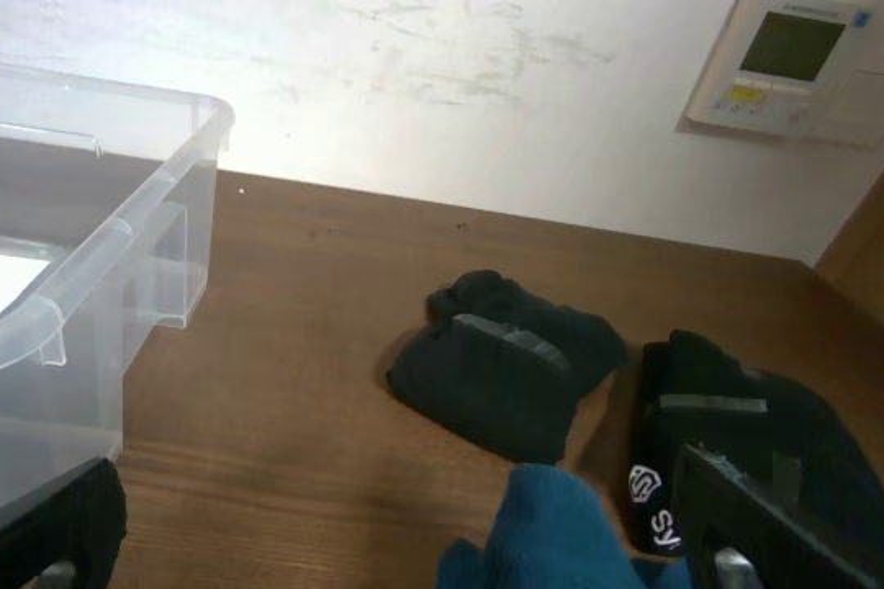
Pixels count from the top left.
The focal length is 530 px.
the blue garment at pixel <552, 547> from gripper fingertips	0.091 metres
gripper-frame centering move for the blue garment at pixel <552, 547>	0.053 metres to the right, then 0.063 metres down
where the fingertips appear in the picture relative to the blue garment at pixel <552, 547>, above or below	above
